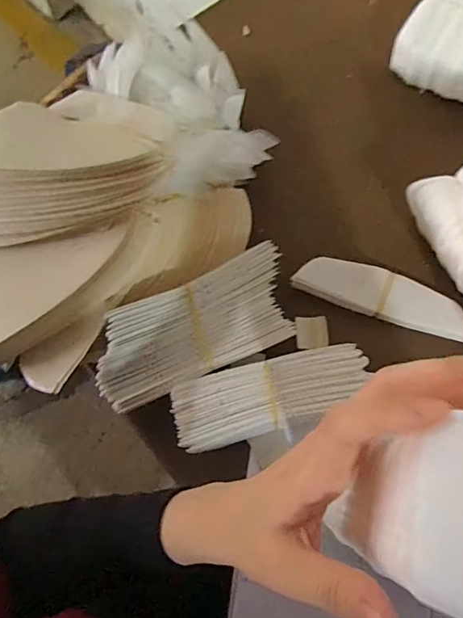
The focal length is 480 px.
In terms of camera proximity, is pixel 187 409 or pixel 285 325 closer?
pixel 187 409

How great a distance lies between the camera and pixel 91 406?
1126 millimetres

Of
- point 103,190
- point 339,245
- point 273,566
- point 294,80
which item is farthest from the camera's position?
point 294,80

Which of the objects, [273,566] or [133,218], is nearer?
[273,566]

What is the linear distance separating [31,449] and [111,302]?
812mm

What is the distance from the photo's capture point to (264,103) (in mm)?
584

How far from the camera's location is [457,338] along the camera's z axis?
0.47m

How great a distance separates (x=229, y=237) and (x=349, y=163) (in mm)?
191

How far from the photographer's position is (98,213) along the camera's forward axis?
42.6 centimetres

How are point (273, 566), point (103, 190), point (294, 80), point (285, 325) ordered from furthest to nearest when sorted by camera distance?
point (294, 80)
point (285, 325)
point (103, 190)
point (273, 566)

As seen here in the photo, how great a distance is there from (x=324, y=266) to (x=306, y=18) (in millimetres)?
377

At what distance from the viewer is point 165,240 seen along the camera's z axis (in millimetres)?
478

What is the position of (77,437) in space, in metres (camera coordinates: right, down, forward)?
(-0.365, 0.304, 1.116)

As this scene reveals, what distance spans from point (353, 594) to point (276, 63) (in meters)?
0.60

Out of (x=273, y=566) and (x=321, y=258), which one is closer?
(x=273, y=566)

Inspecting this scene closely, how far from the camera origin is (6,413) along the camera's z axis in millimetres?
1125

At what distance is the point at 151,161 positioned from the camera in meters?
0.41

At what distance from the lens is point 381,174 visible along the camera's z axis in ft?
1.90

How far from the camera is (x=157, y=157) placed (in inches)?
16.04

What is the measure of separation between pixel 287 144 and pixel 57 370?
368mm

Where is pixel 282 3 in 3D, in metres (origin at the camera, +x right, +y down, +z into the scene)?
(0.069, -0.413, 0.659)

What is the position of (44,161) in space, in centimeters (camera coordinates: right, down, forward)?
(-19.0, -14.9, 48.9)

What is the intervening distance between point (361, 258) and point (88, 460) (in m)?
0.85
